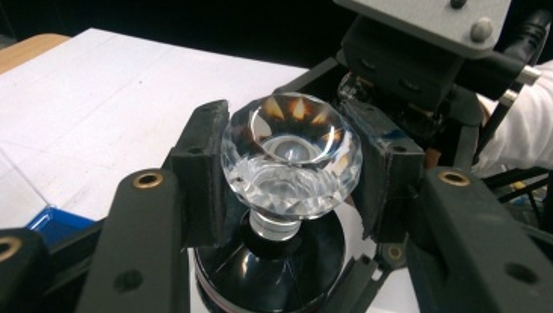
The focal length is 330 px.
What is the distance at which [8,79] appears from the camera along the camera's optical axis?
0.39 meters

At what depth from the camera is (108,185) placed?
11.12 inches

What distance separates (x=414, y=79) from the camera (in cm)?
12.0

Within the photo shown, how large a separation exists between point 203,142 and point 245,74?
40.0 cm

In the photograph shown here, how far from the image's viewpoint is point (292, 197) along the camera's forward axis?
0.08 metres

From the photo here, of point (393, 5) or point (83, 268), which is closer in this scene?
point (83, 268)

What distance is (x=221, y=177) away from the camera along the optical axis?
0.09m

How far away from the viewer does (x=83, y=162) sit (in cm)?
30.0

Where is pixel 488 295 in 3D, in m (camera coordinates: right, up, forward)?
(0.031, -0.020, 0.048)

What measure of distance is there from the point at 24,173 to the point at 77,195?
0.06 metres

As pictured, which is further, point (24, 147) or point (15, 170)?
point (24, 147)

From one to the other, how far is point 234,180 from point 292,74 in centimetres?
41.5

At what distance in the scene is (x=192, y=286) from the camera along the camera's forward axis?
22.1cm

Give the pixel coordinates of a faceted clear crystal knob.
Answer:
[290,156]

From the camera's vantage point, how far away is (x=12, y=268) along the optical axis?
0.05 m

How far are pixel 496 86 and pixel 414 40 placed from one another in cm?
3.2

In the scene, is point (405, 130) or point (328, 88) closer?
point (405, 130)

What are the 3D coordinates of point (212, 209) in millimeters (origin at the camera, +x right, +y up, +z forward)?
(-16, -13, 83)
